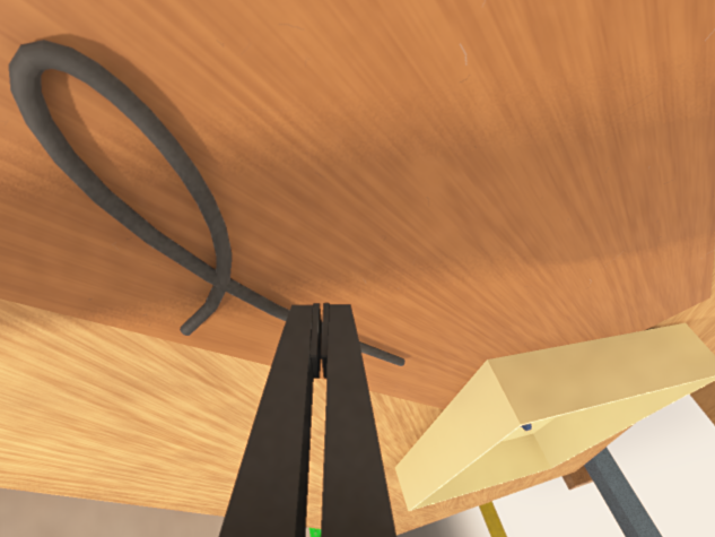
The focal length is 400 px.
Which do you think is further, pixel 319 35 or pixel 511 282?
pixel 511 282

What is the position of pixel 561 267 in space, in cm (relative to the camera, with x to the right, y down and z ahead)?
(11.6, -0.1, 23.0)

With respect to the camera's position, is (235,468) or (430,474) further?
(430,474)

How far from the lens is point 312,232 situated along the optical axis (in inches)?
6.09

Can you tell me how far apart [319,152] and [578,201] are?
12.8 centimetres

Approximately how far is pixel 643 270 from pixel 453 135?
0.204m

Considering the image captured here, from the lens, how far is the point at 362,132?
127 mm

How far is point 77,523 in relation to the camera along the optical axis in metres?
0.606

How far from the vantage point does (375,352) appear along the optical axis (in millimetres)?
238

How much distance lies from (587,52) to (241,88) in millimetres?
107

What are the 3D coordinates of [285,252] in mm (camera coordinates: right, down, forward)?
(-29, -6, 159)

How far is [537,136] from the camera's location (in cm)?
14.8

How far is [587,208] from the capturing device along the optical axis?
0.193m

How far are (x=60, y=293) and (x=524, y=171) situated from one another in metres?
0.179

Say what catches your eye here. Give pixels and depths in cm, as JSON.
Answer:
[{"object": "bin", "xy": [548, 395], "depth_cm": 30.1}]

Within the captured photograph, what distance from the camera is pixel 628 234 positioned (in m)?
0.222

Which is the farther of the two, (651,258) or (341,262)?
(651,258)

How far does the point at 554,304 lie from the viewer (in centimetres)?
26.7
